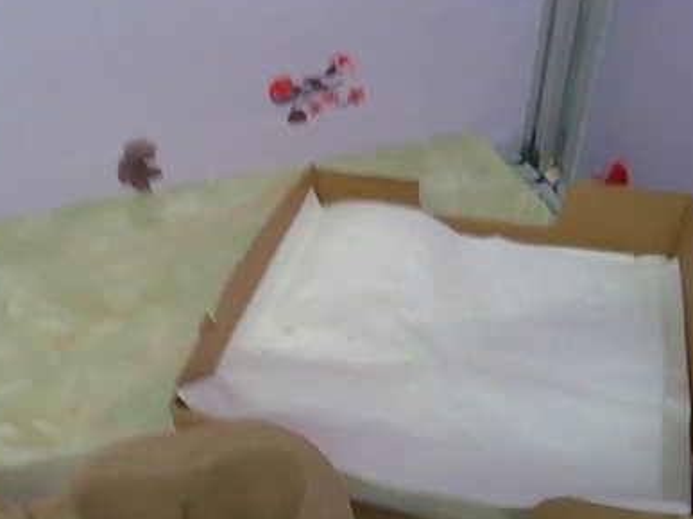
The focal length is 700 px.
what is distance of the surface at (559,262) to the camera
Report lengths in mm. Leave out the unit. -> 396
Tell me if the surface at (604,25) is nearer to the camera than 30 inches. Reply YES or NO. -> YES.
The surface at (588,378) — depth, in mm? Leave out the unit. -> 326
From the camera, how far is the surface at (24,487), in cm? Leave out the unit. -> 30.7
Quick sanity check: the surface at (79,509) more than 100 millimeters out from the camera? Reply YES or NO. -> YES.
